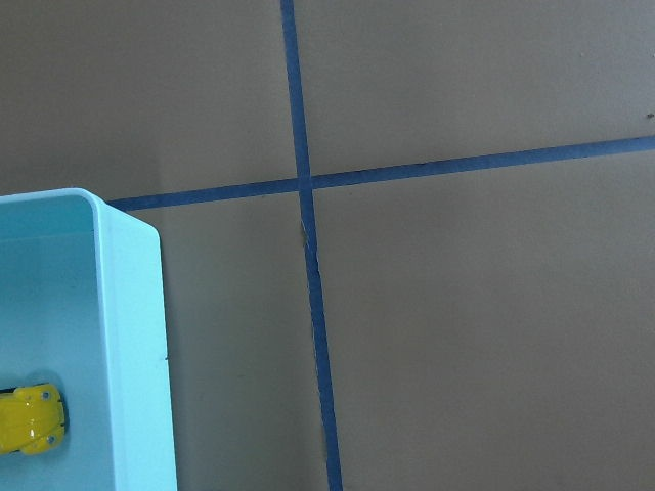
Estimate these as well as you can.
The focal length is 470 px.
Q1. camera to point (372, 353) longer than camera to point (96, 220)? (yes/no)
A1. yes

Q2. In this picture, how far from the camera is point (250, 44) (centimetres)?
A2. 37.2

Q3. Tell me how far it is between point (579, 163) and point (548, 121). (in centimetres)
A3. 3.9

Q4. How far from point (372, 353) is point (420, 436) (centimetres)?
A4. 6.8

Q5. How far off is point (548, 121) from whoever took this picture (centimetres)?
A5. 35.3

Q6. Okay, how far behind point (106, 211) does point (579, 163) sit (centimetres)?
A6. 7.7

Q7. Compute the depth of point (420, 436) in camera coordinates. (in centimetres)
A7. 34.2

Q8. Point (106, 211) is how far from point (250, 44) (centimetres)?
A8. 18.2

